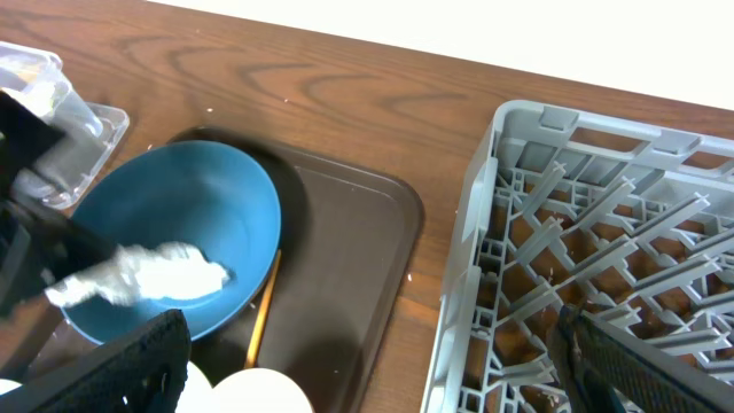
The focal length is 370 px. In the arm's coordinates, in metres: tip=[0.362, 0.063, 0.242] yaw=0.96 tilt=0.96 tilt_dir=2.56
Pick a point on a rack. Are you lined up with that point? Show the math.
Rack: at (595, 231)
Where the gripper would land, going straight down: (376, 396)
Gap right in the image ≈ 0.216 m
Gap up in the image ≈ 0.143 m
Image right, in the arm's axes = (cos(yaw), sin(yaw)) = (cos(0.96), sin(0.96)) = (0.574, 0.819)
Image up, in the arm's axes = (-sin(yaw), cos(yaw)) = (-0.819, 0.574)
Move = gap right × image right + gap up × image up = 0.216 × (0.574, 0.819) + 0.143 × (-0.819, 0.574) = (0.007, 0.259) m
New position = tip + move = (0.362, 0.063) + (0.007, 0.259) = (0.369, 0.322) m
Length of the move = √(0.007² + 0.259²) = 0.259 m
Lined up (within 0.02 m)? 0.259 ≥ 0.02, so no
